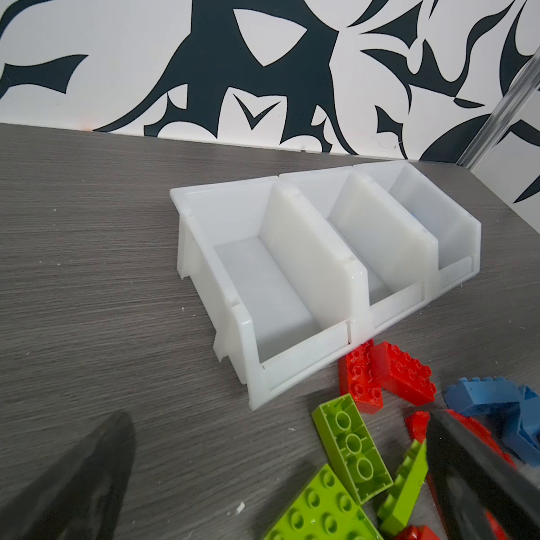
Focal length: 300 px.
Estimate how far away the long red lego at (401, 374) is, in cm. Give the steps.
Actual size ≈ 3.7 cm
Edges: (391, 391), (412, 358)
Size in the image = √((412 − 391)² + (391 − 358)²) = 39 px
Depth = focal length × actual size / size in the image = 300 × 3.7 / 39 = 28.5 cm
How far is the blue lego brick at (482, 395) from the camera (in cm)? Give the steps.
Actual size ≈ 7.5 cm
Edges: (443, 397), (521, 395)
Size in the image = √((521 − 443)² + (397 − 395)²) = 78 px
Depth = focal length × actual size / size in the image = 300 × 7.5 / 78 = 28.8 cm
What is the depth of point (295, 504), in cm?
19.9
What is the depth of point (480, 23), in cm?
55.6
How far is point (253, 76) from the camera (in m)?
0.49
